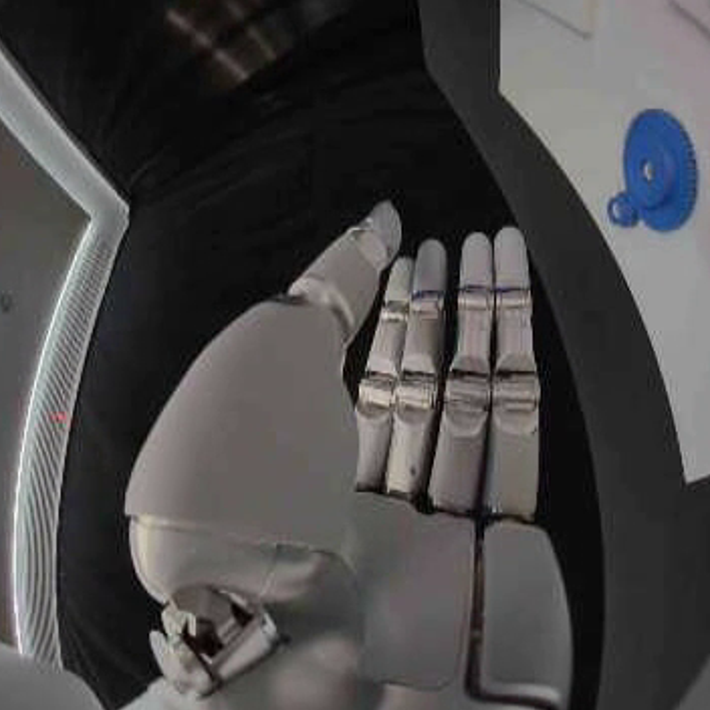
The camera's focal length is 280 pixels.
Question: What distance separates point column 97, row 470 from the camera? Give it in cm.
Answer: 84.8 centimetres from the camera.

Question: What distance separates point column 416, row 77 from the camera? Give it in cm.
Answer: 88.7 centimetres from the camera.

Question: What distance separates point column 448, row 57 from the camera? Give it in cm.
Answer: 36.0 centimetres from the camera.

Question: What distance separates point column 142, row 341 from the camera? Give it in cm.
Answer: 94.5 centimetres from the camera.

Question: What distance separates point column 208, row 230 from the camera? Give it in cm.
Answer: 98.8 centimetres from the camera.

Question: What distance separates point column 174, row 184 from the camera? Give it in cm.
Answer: 122.4 centimetres from the camera.

